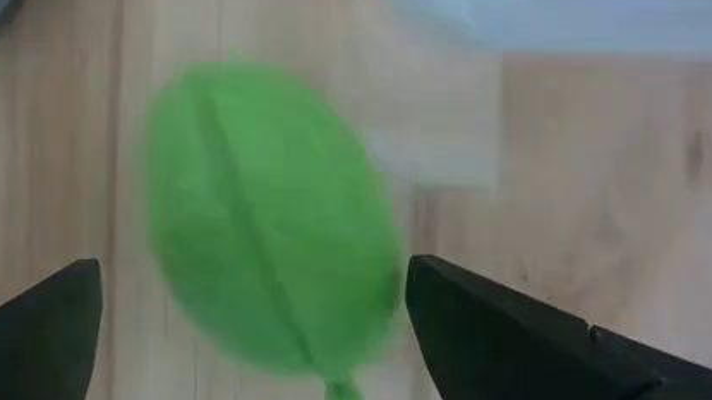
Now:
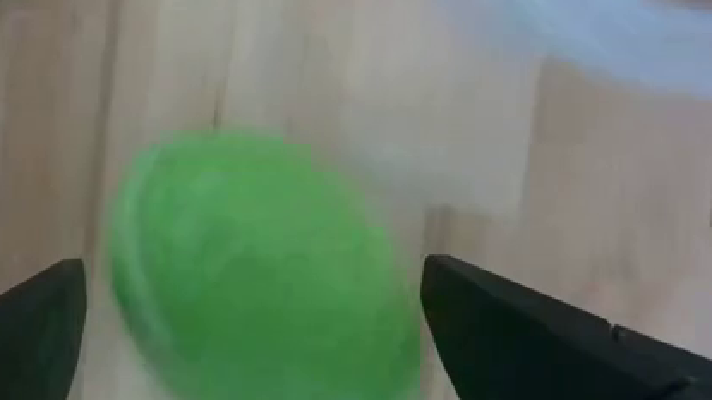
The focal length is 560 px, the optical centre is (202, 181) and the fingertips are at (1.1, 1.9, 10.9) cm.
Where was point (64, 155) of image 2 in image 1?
[83, 169]
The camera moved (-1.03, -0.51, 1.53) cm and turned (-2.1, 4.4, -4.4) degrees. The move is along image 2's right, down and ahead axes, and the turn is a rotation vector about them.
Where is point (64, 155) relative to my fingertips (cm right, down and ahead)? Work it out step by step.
Same point in image 1: (83, 169)
Lens distortion: small
Corrected for the turn = (83, 169) rotated by (2.1, -4.4, 4.4) degrees = (39, 137)
Disparity in x = 39 − 64 = -25 px
Pixels from centre = 39 − 202 = -163 px
Depth = (focal length × move right − pixels from centre × move ahead) ÷ disparity = (560 × (-1.03) − (-163) × 1.53) ÷ (-25) = (-576.8 − (-249.39)) ÷ (-25) = -327.41 ÷ (-25) = 13.1 cm
Right of the camera = (x − centre x) × depth ÷ focal length = (64 − 202) × 13.1 ÷ 560 = -3.2 cm
Down from the camera = (y − centre y) × depth ÷ focal length = (155 − 181) × 13.1 ÷ 560 = -0.6 cm
Offset = (right, down, depth) − fingertips = (-3.2, -0.6, 13.1) − (1.1, 1.9, 10.9) = (-4.3, -2.5, 2.2) cm
Between the fingers? no
